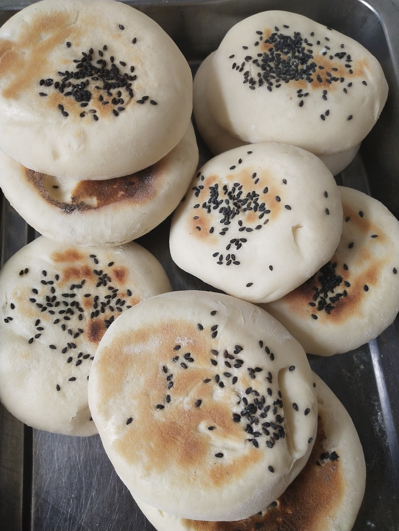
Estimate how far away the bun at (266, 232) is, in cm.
24.0
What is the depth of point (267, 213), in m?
0.22
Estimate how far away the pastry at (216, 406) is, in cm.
20.2
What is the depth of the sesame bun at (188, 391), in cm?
20.2
